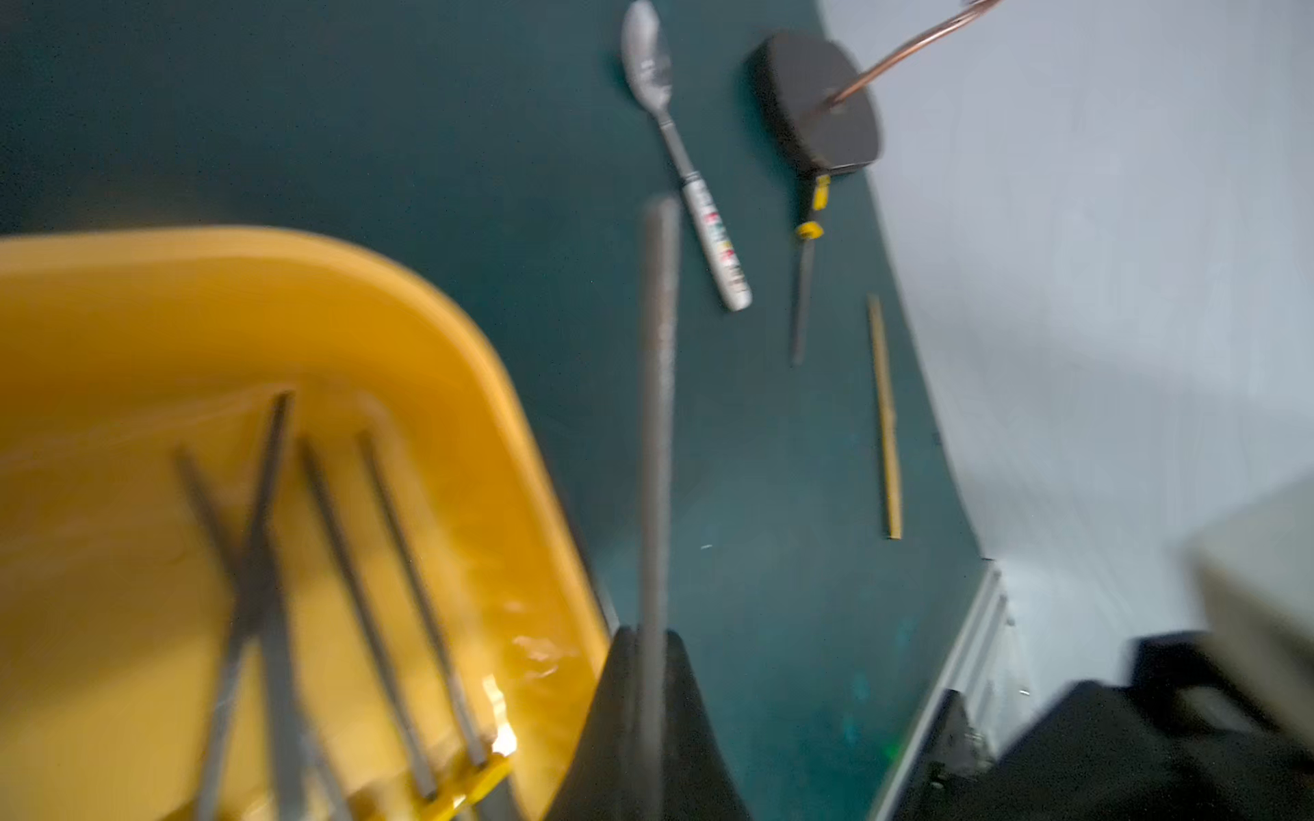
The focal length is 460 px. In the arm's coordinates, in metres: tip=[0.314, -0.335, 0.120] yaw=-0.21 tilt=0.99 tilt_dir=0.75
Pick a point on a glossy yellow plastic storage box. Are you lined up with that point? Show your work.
Glossy yellow plastic storage box: pixel (157, 329)
Spot straight below the gripper: (475, 613)
Offset right in the image ≈ -0.091 m
Offset up in the image ≈ 0.066 m
Image right, in the arm's axes = (cos(yaw), sin(yaw)) = (cos(-0.21), sin(-0.21)) = (0.978, -0.208)
Image up, in the arm's axes = (-sin(yaw), cos(yaw)) = (0.208, 0.978)
Move = offset right × image right + offset up × image up = -0.091 × (0.978, -0.208) + 0.066 × (0.208, 0.978) = (-0.075, 0.083) m
Goal = tip + move = (0.314, -0.335) + (-0.075, 0.083) = (0.239, -0.252) m
Length of the move = √((-0.075)² + 0.083²) = 0.112 m
Lined up (within 0.02 m)? 0.112 ≥ 0.02, so no
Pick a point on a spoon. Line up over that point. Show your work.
Spoon: pixel (645, 55)
Spot straight below the gripper: (475, 613)
Offset right in the image ≈ 0.068 m
Offset up in the image ≈ 0.292 m
Image right, in the arm's axes = (cos(yaw), sin(yaw)) = (cos(-0.21), sin(-0.21)) = (0.978, -0.208)
Image up, in the arm's axes = (-sin(yaw), cos(yaw)) = (0.208, 0.978)
Move = offset right × image right + offset up × image up = 0.068 × (0.978, -0.208) + 0.292 × (0.208, 0.978) = (0.127, 0.271) m
Goal = tip + move = (0.314, -0.335) + (0.127, 0.271) = (0.441, -0.064) m
Length of the move = √(0.127² + 0.271²) = 0.299 m
Lined up before moving (within 0.02 m)? 0.299 ≥ 0.02, so no
